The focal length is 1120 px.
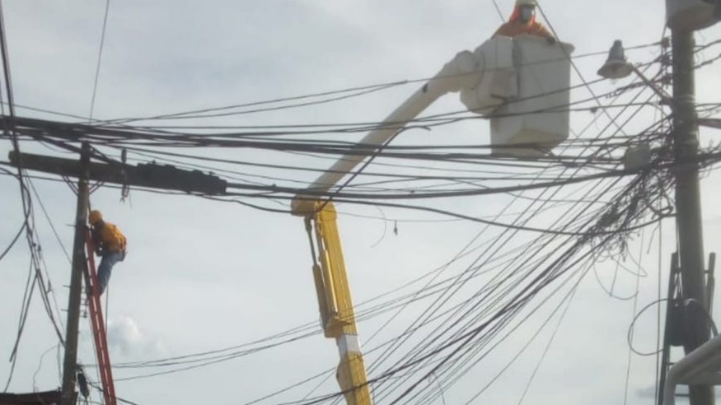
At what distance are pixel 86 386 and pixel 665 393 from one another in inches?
357

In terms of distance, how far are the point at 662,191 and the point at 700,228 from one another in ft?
1.40

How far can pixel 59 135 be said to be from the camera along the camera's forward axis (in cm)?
790

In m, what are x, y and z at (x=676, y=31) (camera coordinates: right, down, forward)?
(2.52, -1.36, 8.99)

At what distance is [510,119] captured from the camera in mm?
9059

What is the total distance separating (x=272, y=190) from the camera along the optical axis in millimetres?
8643

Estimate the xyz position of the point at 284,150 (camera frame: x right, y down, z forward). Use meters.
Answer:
(-0.58, -0.40, 8.56)

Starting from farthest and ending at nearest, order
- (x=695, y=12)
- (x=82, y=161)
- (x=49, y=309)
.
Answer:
(x=49, y=309) → (x=82, y=161) → (x=695, y=12)

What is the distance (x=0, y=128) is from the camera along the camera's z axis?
7793 millimetres

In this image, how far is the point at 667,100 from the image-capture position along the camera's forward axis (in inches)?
367

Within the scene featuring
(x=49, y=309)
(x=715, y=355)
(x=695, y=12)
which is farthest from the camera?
(x=49, y=309)

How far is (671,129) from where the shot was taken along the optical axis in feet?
29.9

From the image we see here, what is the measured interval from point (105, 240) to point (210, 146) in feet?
16.1

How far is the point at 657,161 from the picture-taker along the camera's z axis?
8914mm

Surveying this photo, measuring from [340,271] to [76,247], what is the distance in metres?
3.29

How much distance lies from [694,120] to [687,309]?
1524mm

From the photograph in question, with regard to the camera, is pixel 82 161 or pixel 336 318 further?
pixel 336 318

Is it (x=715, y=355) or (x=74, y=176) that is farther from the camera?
(x=74, y=176)

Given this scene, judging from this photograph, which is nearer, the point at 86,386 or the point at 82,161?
the point at 82,161

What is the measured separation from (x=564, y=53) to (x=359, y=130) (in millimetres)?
1815

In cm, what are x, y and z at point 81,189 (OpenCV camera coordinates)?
(-296, -14, 1178)

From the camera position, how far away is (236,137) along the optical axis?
8.51m

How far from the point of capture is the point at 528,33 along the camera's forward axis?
9.43 m
